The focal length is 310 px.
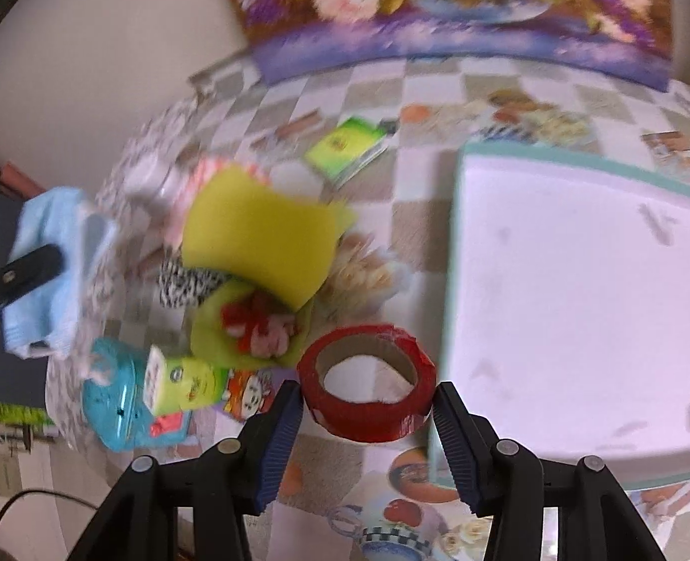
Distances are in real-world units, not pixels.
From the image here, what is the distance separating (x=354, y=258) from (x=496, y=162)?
137mm

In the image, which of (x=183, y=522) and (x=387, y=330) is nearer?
(x=387, y=330)

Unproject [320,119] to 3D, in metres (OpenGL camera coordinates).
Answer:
(-0.029, 0.182, -0.312)

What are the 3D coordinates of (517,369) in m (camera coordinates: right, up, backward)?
(0.108, -0.054, -0.165)

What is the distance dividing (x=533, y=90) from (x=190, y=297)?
0.386 metres

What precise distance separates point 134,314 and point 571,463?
17.74 inches

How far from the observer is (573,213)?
0.183 m

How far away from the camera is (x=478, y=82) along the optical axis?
0.861 ft

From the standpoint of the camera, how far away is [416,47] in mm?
299

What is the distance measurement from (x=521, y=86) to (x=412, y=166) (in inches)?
6.84

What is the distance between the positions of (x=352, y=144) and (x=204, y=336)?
194 millimetres

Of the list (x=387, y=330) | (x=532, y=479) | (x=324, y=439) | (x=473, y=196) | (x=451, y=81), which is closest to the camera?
(x=532, y=479)

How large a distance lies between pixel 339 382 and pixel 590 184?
0.255 m

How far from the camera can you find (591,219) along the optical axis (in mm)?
177

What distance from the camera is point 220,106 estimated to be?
422 millimetres

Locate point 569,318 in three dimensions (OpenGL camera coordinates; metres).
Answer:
(0.148, -0.022, -0.163)

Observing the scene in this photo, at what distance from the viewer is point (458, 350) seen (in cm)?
18.3

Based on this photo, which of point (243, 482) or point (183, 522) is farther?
point (183, 522)

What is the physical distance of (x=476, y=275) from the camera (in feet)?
0.640

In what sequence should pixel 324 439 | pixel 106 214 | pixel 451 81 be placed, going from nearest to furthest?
pixel 324 439 → pixel 451 81 → pixel 106 214

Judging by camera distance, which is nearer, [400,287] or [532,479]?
[532,479]

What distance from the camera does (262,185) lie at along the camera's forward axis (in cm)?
20.0

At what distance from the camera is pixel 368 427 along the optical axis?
0.096 m
